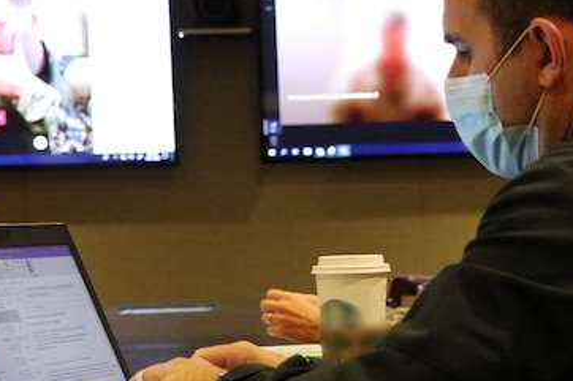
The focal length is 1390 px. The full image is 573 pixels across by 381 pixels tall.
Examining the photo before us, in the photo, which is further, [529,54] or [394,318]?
[394,318]

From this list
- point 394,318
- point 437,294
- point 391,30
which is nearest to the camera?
point 437,294

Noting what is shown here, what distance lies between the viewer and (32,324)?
170cm

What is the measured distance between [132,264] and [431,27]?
129 centimetres

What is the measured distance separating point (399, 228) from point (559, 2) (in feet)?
10.3

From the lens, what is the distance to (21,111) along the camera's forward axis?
181 inches

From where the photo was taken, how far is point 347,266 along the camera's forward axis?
1604mm

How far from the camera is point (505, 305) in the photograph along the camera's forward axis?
129cm

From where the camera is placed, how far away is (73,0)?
14.9 feet

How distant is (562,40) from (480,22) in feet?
0.36

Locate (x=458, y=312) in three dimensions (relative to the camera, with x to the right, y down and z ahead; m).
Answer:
(0.16, 0.11, 1.29)

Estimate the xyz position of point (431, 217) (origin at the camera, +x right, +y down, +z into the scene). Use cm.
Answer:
(49, 9, 470)

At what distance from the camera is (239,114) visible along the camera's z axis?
468 cm

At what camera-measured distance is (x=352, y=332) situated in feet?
5.33

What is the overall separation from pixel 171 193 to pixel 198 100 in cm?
33

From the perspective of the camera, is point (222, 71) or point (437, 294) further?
point (222, 71)

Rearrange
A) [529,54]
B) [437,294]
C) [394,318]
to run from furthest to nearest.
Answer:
[394,318], [529,54], [437,294]

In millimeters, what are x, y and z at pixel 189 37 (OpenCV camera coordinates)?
(-325, -513, 4637)

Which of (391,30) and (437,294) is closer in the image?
(437,294)

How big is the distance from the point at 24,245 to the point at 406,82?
2.90 metres

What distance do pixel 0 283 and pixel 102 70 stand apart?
2.91 m

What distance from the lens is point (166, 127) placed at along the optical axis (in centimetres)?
457

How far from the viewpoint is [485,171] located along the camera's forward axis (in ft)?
15.1
